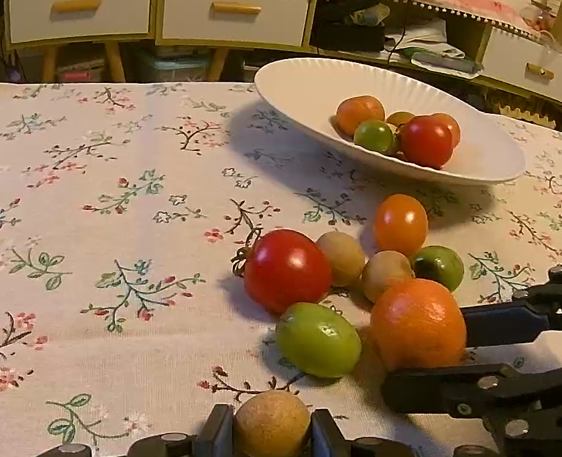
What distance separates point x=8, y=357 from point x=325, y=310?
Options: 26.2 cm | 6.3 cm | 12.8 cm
12.8 cm
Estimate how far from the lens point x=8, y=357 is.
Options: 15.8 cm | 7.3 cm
15.8 cm
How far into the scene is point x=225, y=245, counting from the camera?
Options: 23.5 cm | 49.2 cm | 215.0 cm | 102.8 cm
23.5 cm
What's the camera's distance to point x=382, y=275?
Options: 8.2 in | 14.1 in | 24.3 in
8.2 in
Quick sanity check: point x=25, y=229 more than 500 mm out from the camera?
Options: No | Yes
No
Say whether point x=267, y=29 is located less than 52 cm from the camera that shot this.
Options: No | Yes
No
